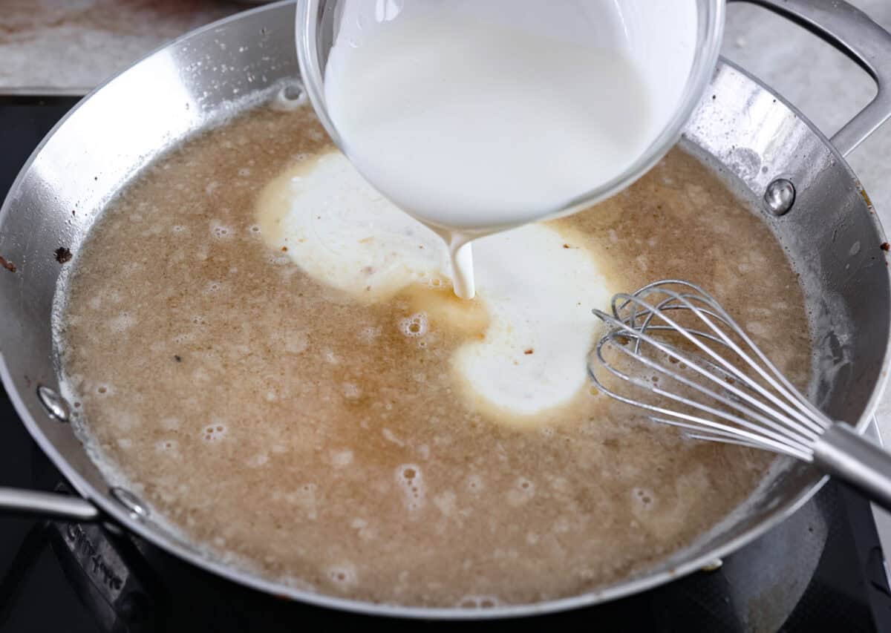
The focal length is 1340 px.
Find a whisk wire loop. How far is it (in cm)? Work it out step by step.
Pixel: (703, 370)
Edge pixels: (594, 310), (814, 441)
Apparent size = √((814 - 594)² + (441 - 310)²) = 256 px
Physical size ≈ 9.5 cm
Distance = focal length × physical size / apparent size = 1340 × 9.5 / 256 = 49.7 cm
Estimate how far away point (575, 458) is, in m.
0.486
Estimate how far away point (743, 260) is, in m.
0.549
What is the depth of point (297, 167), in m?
0.587
